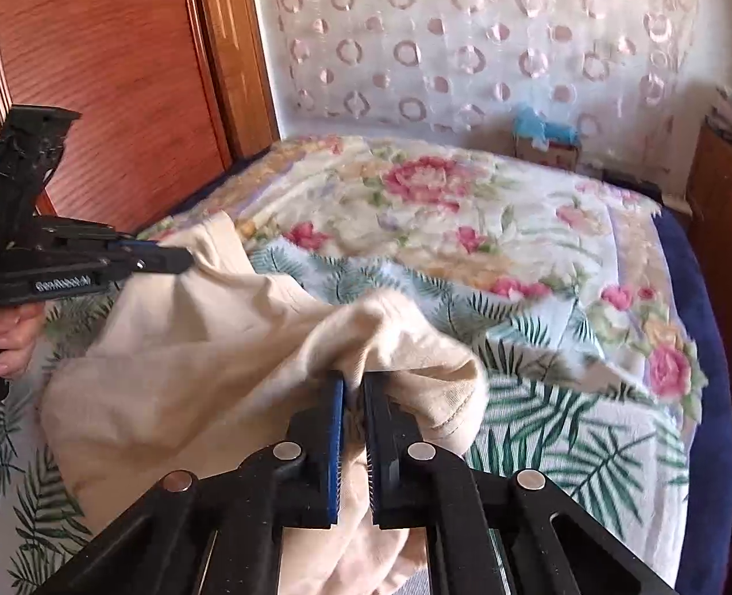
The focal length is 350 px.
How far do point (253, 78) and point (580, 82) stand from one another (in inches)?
69.25

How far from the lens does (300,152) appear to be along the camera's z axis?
1144 mm

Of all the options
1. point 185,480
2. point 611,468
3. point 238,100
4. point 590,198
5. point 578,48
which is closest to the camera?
point 185,480

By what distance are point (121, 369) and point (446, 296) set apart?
0.534 m

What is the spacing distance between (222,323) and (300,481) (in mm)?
160

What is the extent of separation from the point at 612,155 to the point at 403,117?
1.128m

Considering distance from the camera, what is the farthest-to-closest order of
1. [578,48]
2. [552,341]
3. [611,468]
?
[578,48] > [552,341] > [611,468]

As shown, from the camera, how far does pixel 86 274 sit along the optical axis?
0.153 meters

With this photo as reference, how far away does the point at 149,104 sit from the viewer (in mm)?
808

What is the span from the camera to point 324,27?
150.3cm

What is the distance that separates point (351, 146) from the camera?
118.5 cm

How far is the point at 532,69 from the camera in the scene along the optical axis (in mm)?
1293

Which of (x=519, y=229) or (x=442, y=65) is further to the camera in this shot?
(x=442, y=65)

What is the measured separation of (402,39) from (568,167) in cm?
101.5

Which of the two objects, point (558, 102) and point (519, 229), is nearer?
point (519, 229)

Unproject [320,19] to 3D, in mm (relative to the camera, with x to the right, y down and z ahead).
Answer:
(-226, -1495, 1470)

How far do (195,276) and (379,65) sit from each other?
181.7 centimetres

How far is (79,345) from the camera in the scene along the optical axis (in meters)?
0.263

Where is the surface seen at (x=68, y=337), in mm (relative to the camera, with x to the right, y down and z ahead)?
(-310, 44, 272)

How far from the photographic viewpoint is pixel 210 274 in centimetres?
23.5

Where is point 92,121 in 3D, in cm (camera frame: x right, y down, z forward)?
(-73.4, -47.7, 65.7)

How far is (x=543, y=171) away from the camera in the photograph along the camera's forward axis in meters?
1.016
